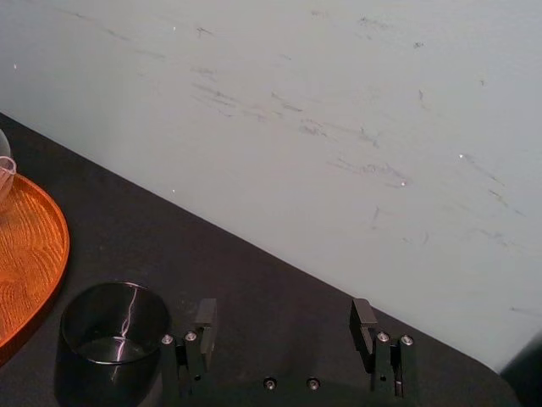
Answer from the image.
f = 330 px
- depth of the surface at (367, 264)
In m, please. Leave out the unit.
= 0.406
- Give me the range from the camera to the surface at (74, 333). In m, please. Leave out the unit.
= 0.227
- From where this photo was taken, how far away is the surface at (378, 159), in m? Leave out the unit.
= 0.363
- depth from camera for the surface at (478, 367)
In m, please. Leave out the unit.
= 0.384
- What is the true 3D distance from the surface at (513, 190) to the surface at (367, 264), in m? Leave out the unit.
= 0.169
- Next: depth of the surface at (513, 190) minus depth of the surface at (89, 353). In m, please. Leave out the unit.
= 0.087
- Guess how far the surface at (470, 331) is from the lens. In m, please. Leave out the unit.
= 0.393
